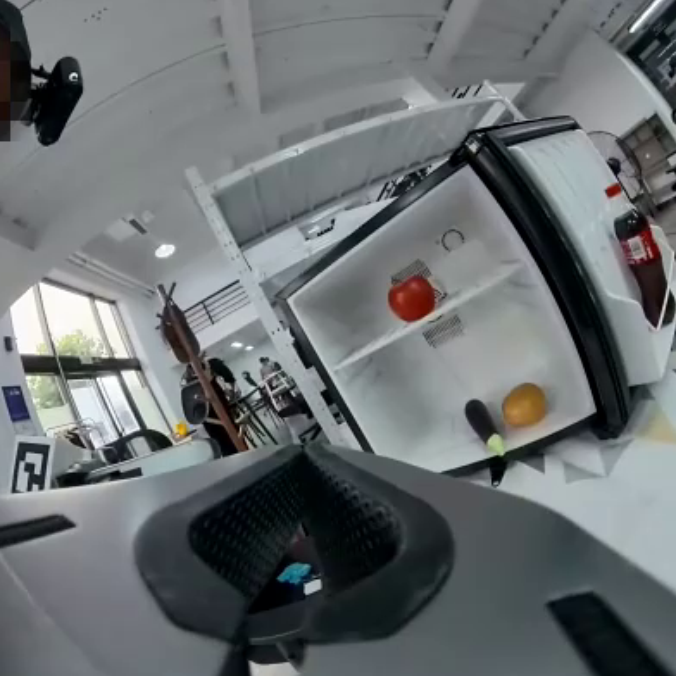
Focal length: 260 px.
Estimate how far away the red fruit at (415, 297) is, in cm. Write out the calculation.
Actual span ~ 7.4 cm
Edges: (391, 310), (431, 290)
Apparent span = sqrt((431 - 391)**2 + (310 - 290)**2) = 45 px
Distance from the camera = focal length * actual span / apparent span = 260 * 7.4 / 45 = 42.8 cm
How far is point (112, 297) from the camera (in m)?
5.546
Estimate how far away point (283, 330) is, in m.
0.844
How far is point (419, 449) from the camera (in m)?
0.487
